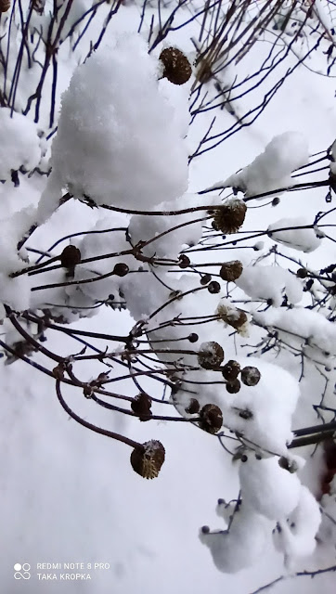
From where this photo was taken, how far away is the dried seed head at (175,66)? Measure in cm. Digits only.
30.1
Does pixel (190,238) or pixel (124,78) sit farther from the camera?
pixel (190,238)
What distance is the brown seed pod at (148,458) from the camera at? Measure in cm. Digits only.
34.2
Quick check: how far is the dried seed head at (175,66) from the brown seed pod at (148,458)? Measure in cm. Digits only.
19.2
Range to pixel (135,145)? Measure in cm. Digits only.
31.5
